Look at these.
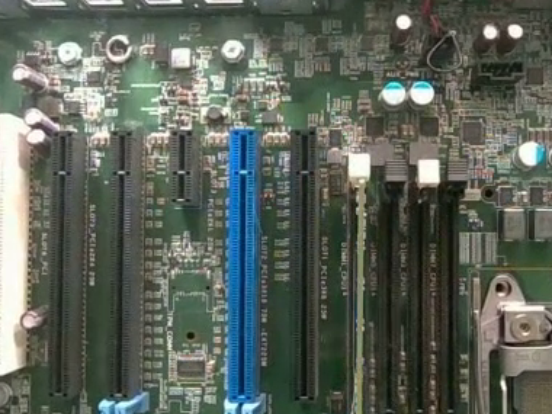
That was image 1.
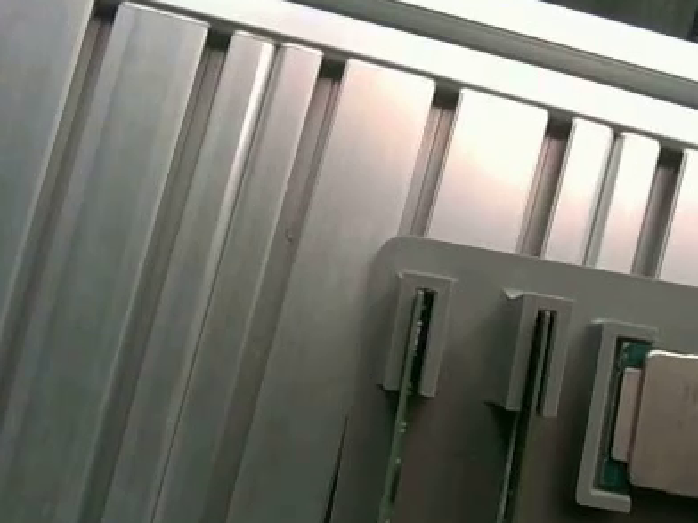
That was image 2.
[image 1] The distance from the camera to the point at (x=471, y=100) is 193 mm.
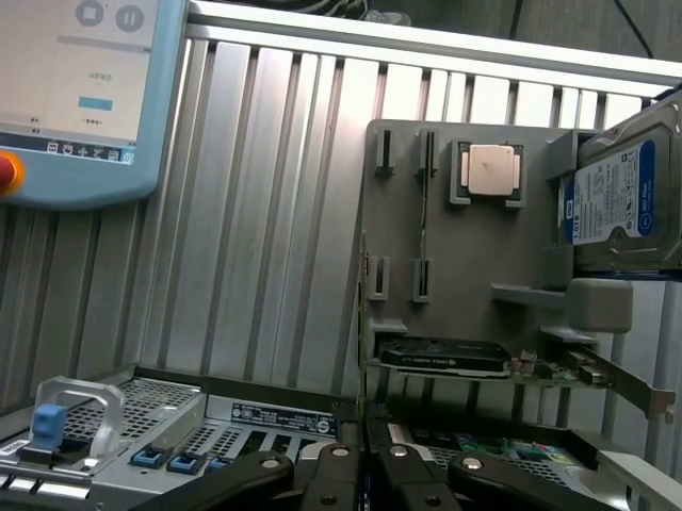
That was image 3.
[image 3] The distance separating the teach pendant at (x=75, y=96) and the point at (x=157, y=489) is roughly 325 mm.
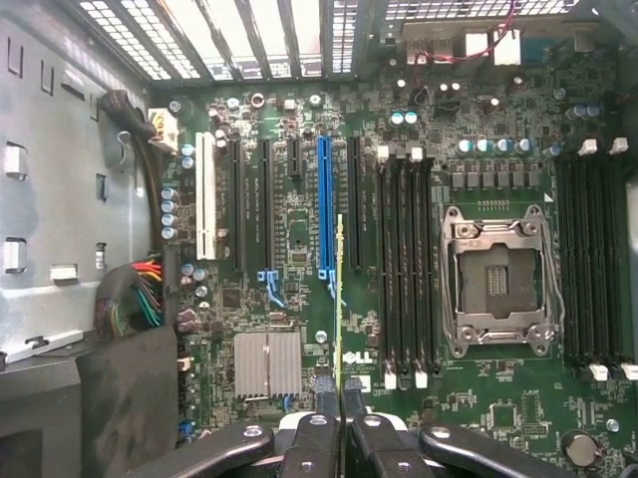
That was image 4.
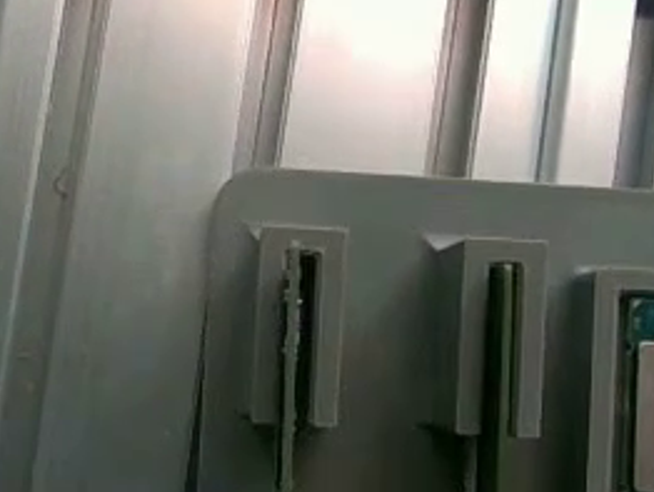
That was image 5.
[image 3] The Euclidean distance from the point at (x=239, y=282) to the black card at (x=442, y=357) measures 189 mm.
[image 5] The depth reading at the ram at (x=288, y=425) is 166 mm.
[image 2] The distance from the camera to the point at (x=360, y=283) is 237 mm.
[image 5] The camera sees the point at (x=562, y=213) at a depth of 203 mm.
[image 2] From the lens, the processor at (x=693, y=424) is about 204 mm away.
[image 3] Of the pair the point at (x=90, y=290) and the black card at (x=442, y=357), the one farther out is the point at (x=90, y=290).
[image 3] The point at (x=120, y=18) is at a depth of 358 mm.
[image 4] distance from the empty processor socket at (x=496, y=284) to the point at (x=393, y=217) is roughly 84 mm
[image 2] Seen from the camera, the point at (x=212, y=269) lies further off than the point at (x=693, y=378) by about 35 mm.
